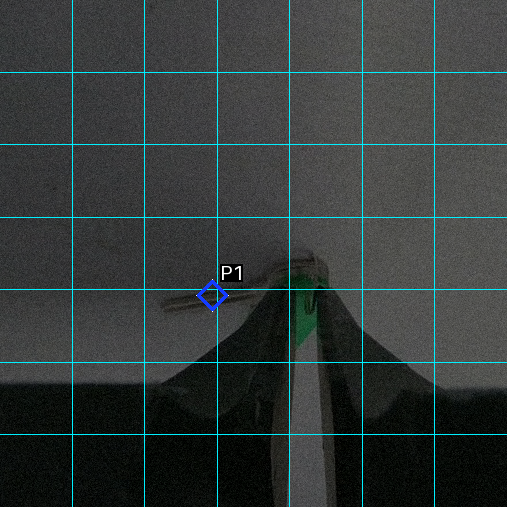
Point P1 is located 3 centimetres from the end effector's fingertips.
